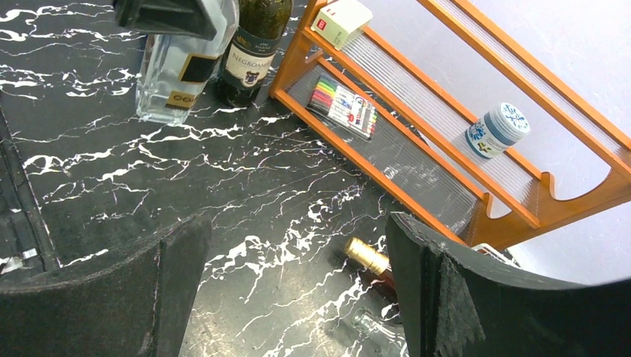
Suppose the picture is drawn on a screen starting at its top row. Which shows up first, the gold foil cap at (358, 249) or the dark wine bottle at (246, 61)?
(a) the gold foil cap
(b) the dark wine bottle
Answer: b
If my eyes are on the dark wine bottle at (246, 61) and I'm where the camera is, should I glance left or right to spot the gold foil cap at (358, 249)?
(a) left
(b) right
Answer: b
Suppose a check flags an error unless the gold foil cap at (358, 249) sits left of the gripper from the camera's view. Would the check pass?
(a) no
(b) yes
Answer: a
